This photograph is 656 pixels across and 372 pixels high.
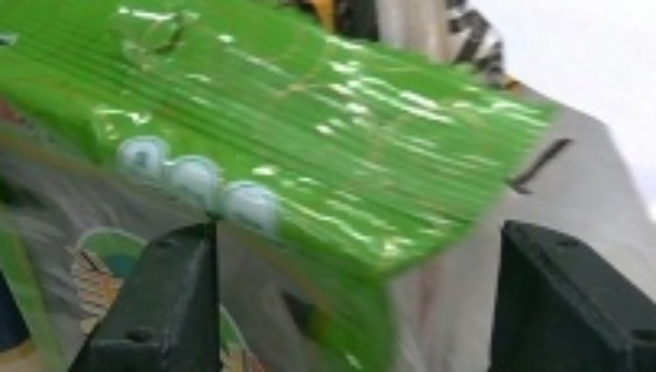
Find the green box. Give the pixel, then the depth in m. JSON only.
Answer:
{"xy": [231, 121], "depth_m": 0.117}

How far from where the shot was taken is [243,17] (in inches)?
4.95

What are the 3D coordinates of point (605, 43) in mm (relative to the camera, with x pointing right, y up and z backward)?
(142, 72, -370)

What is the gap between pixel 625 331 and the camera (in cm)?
7.1

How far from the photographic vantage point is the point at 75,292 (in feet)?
0.518

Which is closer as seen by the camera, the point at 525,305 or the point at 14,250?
the point at 525,305

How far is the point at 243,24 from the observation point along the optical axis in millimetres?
125

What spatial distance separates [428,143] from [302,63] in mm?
26

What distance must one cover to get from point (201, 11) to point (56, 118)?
3.2cm

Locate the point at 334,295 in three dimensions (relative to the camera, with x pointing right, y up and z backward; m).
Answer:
(0.001, -0.017, -0.109)

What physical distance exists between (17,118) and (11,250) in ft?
0.155

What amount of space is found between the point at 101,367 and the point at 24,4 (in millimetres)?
90

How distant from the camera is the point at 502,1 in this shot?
16.33 inches

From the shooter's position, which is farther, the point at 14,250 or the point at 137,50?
the point at 14,250

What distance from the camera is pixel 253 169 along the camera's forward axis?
11.1 cm

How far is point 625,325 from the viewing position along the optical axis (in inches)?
2.83

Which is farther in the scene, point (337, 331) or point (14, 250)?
point (14, 250)

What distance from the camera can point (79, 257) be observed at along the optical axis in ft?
0.474
